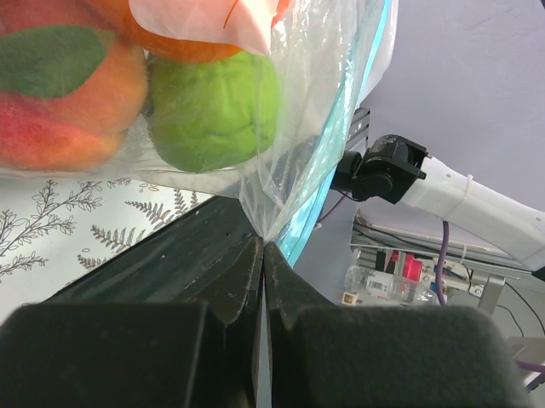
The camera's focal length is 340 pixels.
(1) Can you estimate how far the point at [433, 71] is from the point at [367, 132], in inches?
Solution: 6.9 inches
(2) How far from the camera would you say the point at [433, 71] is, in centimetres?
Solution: 63.6 centimetres
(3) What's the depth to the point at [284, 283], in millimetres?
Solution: 93 millimetres
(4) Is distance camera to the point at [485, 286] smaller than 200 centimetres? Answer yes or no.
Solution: yes
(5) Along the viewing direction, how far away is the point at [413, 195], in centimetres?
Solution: 44.0 centimetres
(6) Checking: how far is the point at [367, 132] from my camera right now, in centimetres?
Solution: 75.3 centimetres
